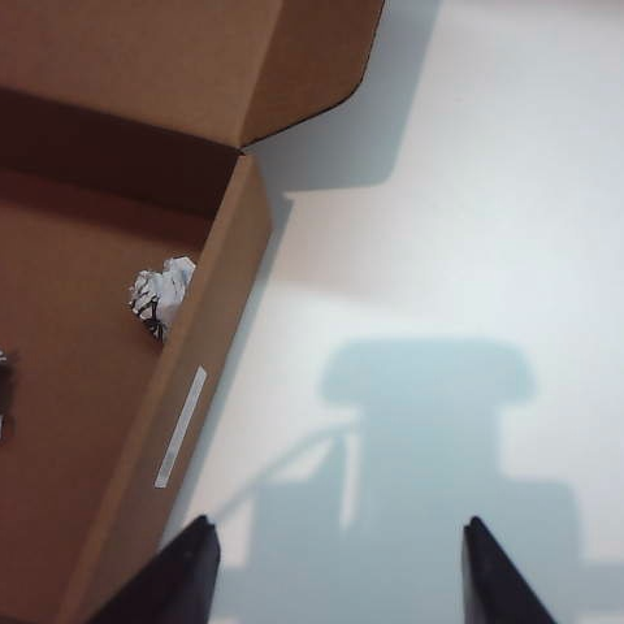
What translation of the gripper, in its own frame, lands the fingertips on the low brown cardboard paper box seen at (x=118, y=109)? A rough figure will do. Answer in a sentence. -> You'd move 10 cm to the left, 3 cm up and 16 cm forward.
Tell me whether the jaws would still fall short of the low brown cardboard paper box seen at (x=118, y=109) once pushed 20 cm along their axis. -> no
